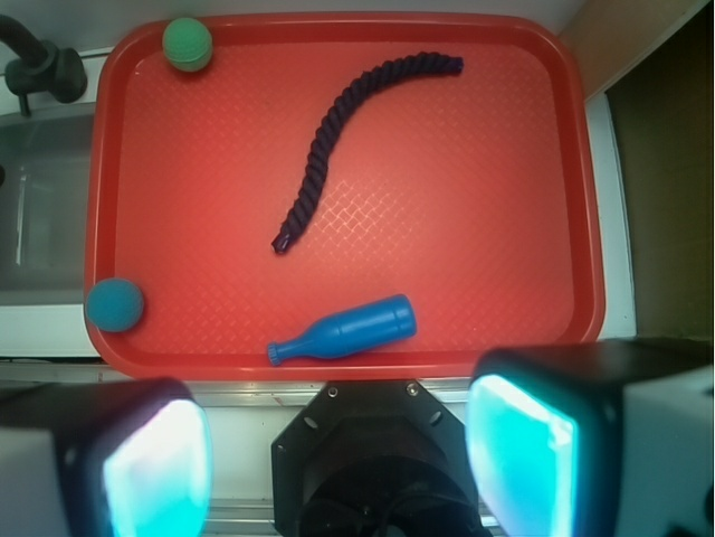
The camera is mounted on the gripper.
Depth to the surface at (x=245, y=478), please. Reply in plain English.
The surface at (x=245, y=478) appears at a camera distance of 28.0 cm.
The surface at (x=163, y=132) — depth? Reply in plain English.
The surface at (x=163, y=132) is at a depth of 30.4 cm.
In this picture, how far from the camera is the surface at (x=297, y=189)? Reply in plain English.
The surface at (x=297, y=189) is at a depth of 30.1 cm.
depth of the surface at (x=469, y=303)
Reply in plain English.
The scene depth at the surface at (x=469, y=303) is 29.4 cm.
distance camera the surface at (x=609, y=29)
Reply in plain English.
The camera is separated from the surface at (x=609, y=29) by 25.6 cm.
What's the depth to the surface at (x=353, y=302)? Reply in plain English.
Looking through the camera, the surface at (x=353, y=302) is about 29.3 cm away.
